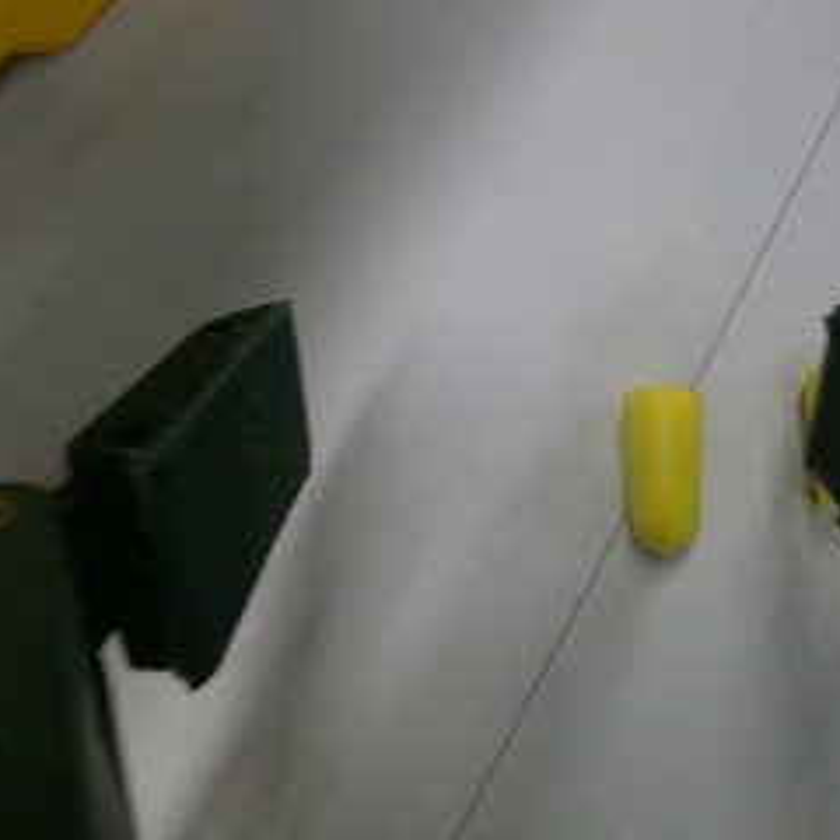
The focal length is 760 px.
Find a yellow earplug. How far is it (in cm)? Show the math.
Position in the image: (659, 411)
Opposite edges: (663, 386), (663, 551)
Apparent span = 551 - 386 = 165 px
Physical span: about 2.5 cm
Distance = focal length * physical span / apparent span = 760 * 2.5 / 165 = 11.5 cm
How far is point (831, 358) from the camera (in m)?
0.101
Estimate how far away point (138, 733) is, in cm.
10.8
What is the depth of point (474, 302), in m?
0.130
